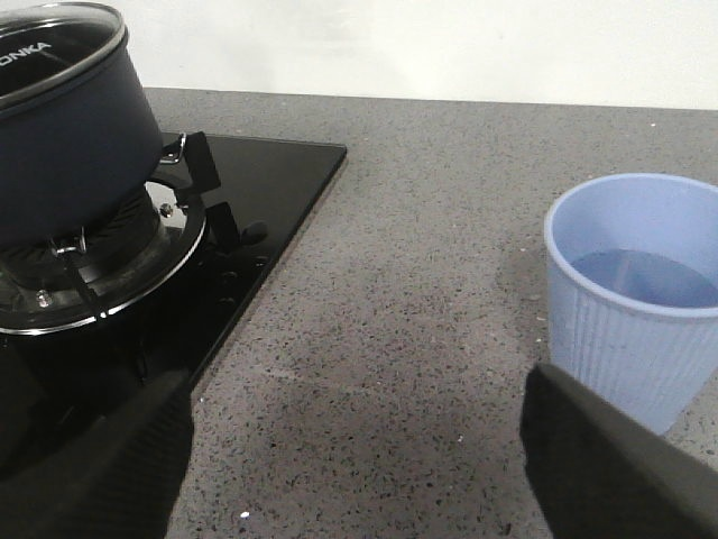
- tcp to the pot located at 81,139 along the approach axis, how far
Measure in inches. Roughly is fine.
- 8 inches
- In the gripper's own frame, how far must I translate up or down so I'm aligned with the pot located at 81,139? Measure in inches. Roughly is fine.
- up by 1 inch
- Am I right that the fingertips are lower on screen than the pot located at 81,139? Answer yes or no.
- yes
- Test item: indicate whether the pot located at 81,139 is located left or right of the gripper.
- left
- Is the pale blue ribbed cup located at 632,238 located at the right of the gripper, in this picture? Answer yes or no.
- yes
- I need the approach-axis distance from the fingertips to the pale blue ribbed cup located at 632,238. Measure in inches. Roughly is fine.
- 5 inches
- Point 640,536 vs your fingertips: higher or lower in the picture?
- lower
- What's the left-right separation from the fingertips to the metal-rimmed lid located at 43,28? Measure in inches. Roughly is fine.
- left by 8 inches
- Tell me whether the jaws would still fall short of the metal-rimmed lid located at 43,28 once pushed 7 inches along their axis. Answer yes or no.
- yes
